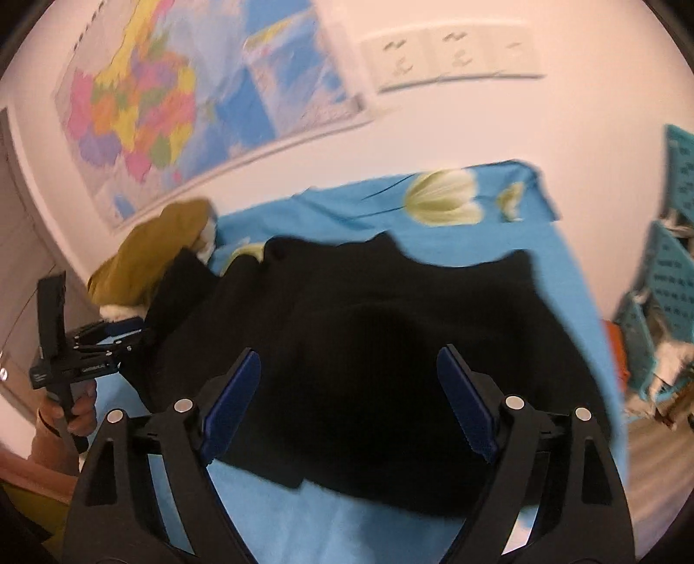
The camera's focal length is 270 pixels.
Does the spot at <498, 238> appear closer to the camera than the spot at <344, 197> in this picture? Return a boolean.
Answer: True
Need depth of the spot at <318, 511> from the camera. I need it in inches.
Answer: Around 5.5 inches.
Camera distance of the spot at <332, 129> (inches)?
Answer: 15.1 inches from the camera.
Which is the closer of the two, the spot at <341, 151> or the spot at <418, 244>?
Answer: The spot at <418, 244> sits closer.
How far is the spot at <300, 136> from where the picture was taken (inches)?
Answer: Its depth is about 15.7 inches.
